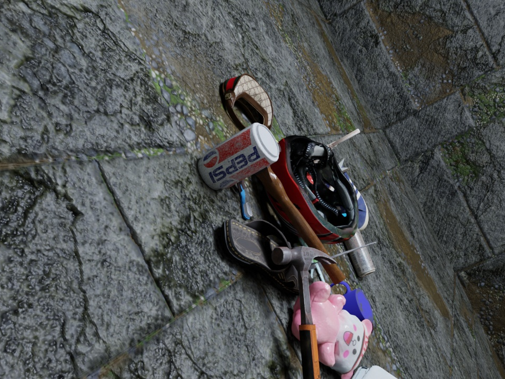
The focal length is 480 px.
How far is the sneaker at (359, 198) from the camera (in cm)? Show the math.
Edge pixels: (344, 158), (366, 227)
Physical span across the line of sight: about 21.4 cm
Apparent span = sqrt((366 - 344)^2 + (227 - 158)^2) = 72 px
Depth = focal length * physical span / apparent span = 480 * 21.4 / 72 = 142.7 cm
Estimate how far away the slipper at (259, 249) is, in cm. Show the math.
Edge pixels: (223, 223), (296, 274)
Physical span across the line of sight: about 16.7 cm
Apparent span = sqrt((296 - 223)^2 + (274 - 223)^2) = 89 px
Depth = focal length * physical span / apparent span = 480 * 16.7 / 89 = 90.1 cm
